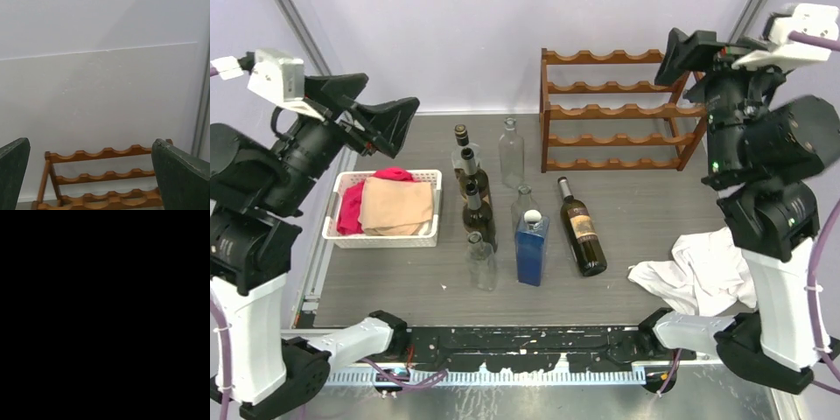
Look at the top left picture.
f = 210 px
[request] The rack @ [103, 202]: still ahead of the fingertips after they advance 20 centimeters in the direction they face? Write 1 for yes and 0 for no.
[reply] 0
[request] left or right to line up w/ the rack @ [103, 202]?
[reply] Right
